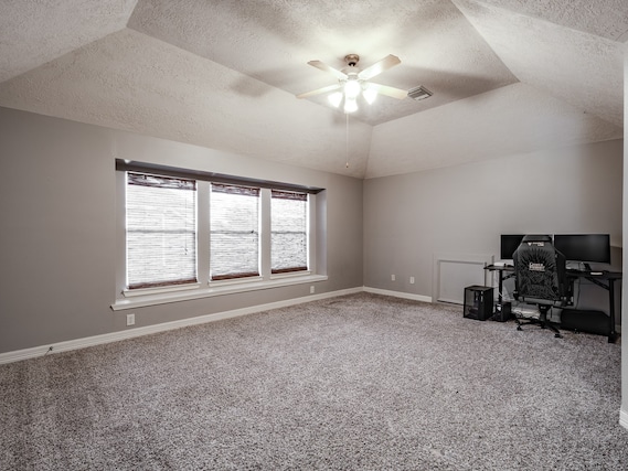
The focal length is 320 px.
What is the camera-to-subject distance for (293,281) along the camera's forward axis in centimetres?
552

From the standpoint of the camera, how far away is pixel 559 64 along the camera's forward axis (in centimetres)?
250

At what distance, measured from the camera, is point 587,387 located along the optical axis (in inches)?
94.6

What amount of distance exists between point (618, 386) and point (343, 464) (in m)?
2.33

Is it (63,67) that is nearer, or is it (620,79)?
(620,79)

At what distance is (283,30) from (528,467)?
342cm

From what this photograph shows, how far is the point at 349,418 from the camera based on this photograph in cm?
208

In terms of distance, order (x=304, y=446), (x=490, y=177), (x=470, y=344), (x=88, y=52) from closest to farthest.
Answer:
(x=304, y=446), (x=88, y=52), (x=470, y=344), (x=490, y=177)

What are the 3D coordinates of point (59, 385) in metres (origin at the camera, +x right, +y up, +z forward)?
(-2.05, -1.21, 2.66)

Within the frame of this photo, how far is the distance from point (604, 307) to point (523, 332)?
1138 millimetres

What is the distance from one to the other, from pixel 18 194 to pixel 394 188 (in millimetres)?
5306

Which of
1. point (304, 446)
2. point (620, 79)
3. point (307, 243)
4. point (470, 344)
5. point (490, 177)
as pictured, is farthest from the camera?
point (307, 243)

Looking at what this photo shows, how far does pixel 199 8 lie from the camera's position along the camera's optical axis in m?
2.48

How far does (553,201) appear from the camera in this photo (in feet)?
14.1

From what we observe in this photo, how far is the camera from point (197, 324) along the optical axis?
14.3 ft

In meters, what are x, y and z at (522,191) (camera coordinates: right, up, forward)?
(3.08, 0.65, 4.56)

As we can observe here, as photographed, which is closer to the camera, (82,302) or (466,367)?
(466,367)

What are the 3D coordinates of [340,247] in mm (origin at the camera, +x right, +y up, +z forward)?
(530, -238, 6221)

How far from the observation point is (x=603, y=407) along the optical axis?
6.95ft

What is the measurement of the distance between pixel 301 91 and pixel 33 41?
8.05 ft

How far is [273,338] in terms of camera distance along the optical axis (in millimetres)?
3767

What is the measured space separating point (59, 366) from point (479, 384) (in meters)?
3.70
